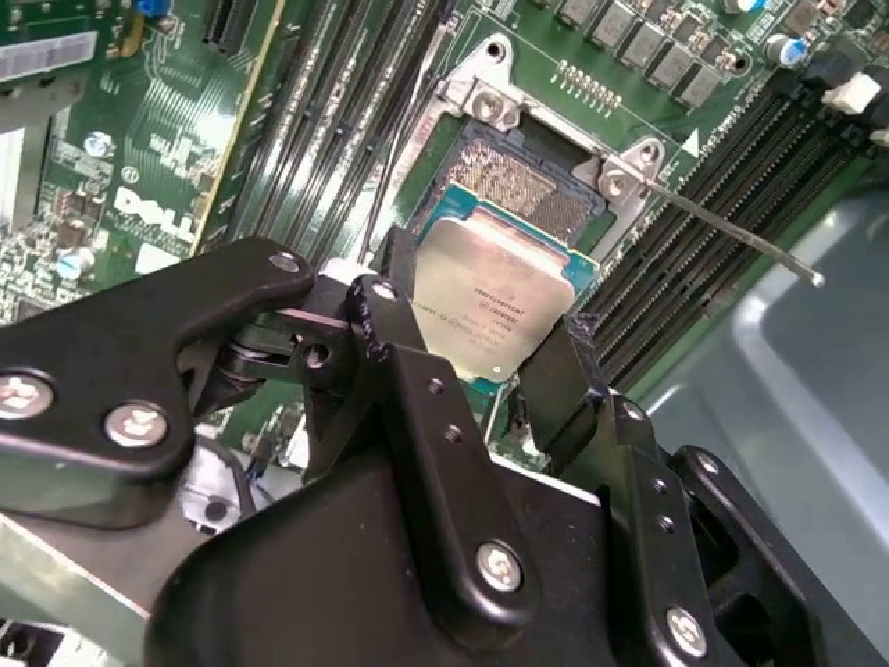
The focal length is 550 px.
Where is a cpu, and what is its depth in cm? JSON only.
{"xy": [489, 309], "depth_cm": 14.7}
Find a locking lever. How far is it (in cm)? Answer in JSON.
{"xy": [752, 242], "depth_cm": 12.5}
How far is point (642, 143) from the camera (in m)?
0.165
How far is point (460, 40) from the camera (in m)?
0.152
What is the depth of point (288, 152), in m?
0.167
